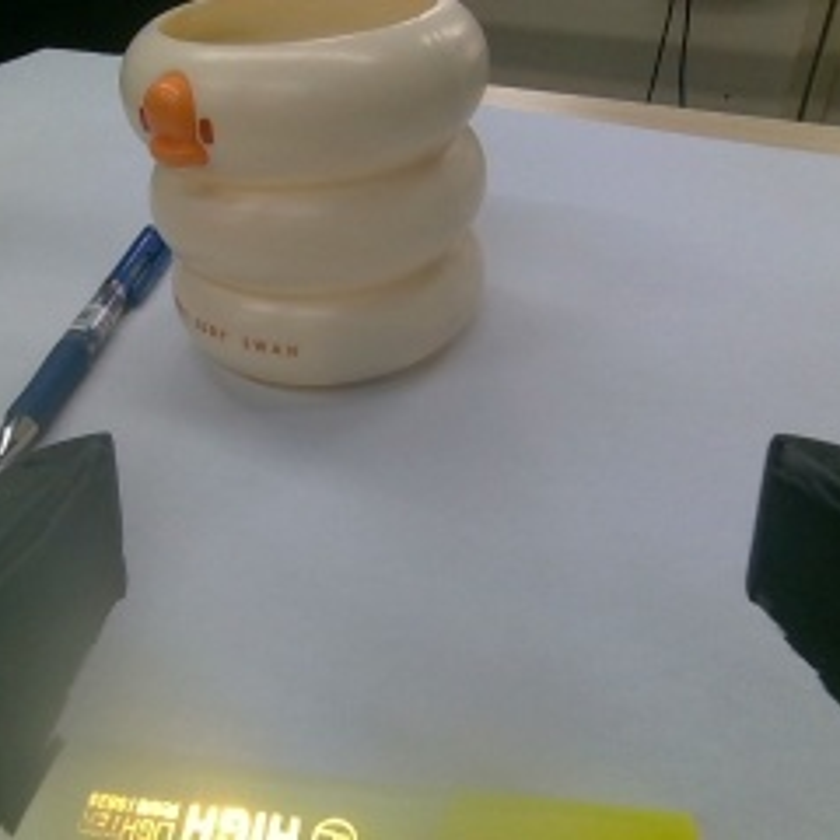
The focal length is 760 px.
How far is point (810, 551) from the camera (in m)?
0.083
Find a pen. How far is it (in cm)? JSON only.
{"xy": [134, 278], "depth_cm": 28.7}
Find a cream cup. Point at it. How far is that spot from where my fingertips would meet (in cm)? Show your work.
Where the fingertips would meet: at (426, 463), depth ≈ 11.2 cm
Cream cup: at (281, 92), depth ≈ 17.6 cm
Forward = object depth - fingertip depth = 17.6 - 11.2 = 6.4 cm
Right of the fingertips ≈ -2.8 cm
Down from the fingertips ≈ -8.2 cm
Total distance = √(forward² + right² + down²) = √(6.4² + (-2.8)² + (-8.2)²) = 10.8 cm
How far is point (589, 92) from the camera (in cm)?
141.0
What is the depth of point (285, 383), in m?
0.230
